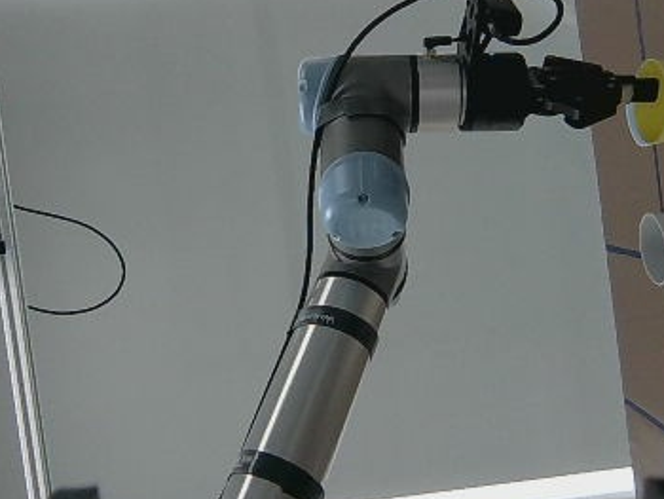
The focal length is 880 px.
**Question:** Please compute the straight-line distance between the point at x=52, y=35 and the point at x=177, y=6. Give it in m. Roughly is fine.
**Answer:** 0.3 m

**Question:** Please report the distance between the lens and the point at x=480, y=21. Give it in m. Roughly is fine.
**Answer:** 0.8 m

**Question:** camera to the point at x=551, y=425 distance pls
Give it in m. Roughly is fine.
**Answer:** 2.4 m

**Question:** distance camera the point at x=177, y=6
Give it in m. Roughly is fine.
**Answer:** 2.1 m

**Question:** If you stretched a string from the point at x=570, y=399 straight to the point at x=480, y=21, how long would it be? Give it in m. Roughly is fine.
**Answer:** 1.8 m

**Question:** Compute the depth of the point at x=122, y=63 in camera coordinates. Give it in m. Roughly is fine.
**Answer:** 2.2 m

